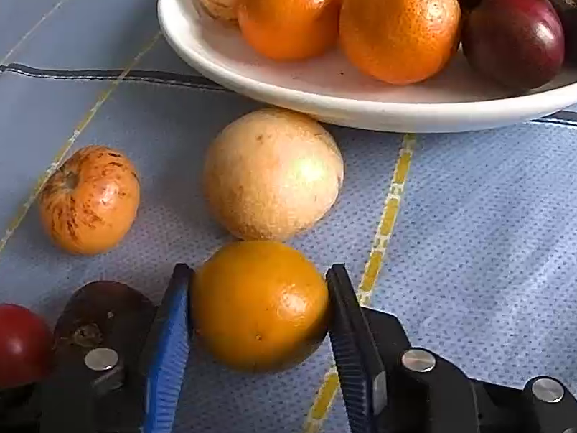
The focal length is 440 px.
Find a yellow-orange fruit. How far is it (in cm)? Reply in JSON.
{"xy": [259, 304], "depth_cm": 10.3}
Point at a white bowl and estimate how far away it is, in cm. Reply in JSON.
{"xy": [402, 106], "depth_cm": 12.4}
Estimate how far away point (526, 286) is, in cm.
11.5
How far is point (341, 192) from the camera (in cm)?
15.5
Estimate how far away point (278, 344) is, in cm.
10.2
